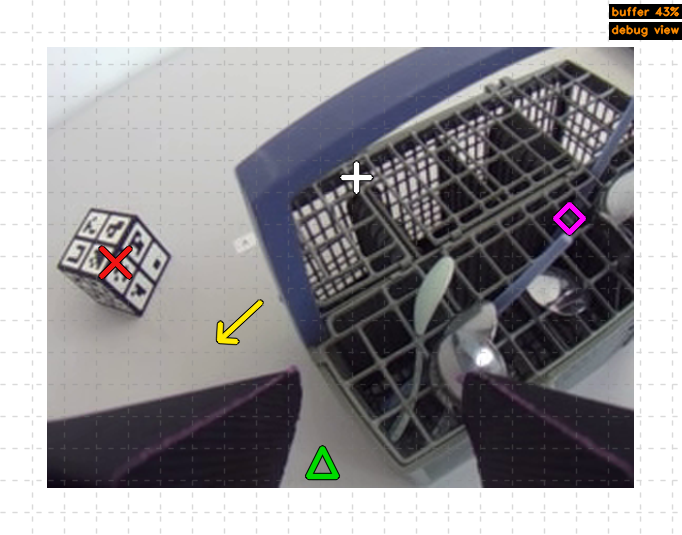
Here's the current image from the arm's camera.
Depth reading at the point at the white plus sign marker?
Approximately 238 millimeters.
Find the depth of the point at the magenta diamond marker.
Approximately 198 millimeters.
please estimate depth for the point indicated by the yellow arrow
Approximately 344 millimeters.
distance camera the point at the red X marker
Approximately 332 millimeters.
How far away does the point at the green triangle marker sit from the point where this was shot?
Approximately 282 millimeters.
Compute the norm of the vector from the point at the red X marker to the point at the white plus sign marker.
Approximately 206 millimeters.
